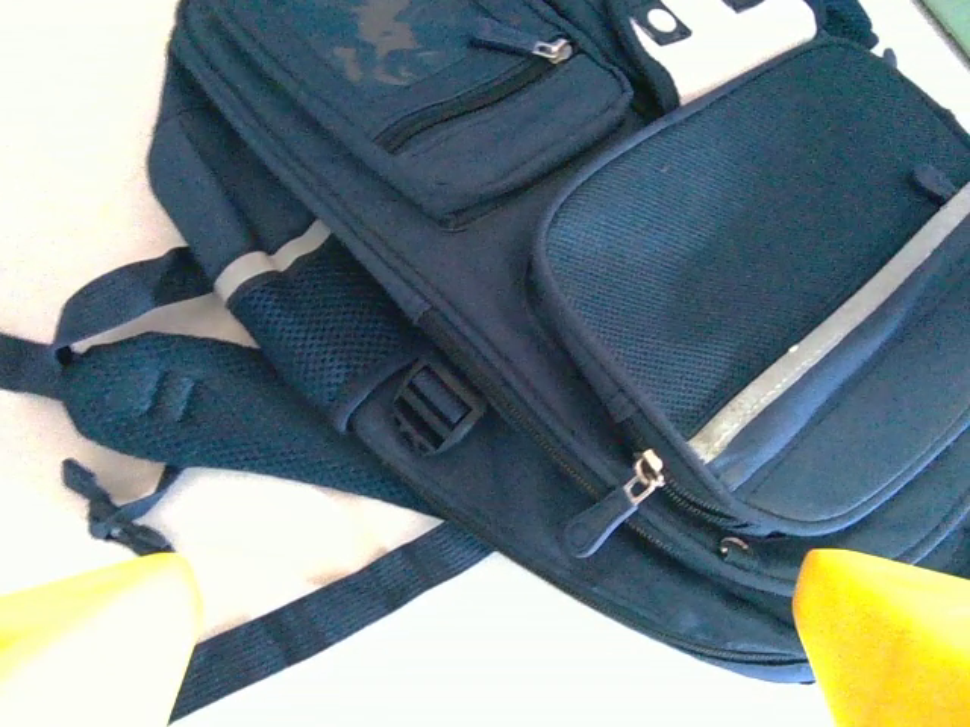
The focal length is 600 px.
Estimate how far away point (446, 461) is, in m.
0.243
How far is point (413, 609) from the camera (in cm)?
27.1
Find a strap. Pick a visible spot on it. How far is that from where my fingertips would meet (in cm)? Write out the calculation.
Where the fingertips would meet: at (497, 581), depth ≈ 9.3 cm
Strap: at (326, 608), depth ≈ 26.3 cm
Forward = object depth - fingertip depth = 26.3 - 9.3 = 17.0 cm
Right of the fingertips ≈ -7.3 cm
Down from the fingertips ≈ 7.5 cm
Distance = sqrt(forward^2 + right^2 + down^2) = sqrt(17.0^2 + (-7.3)^2 + 7.5^2) = 20.0 cm
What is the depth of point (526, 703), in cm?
26.8
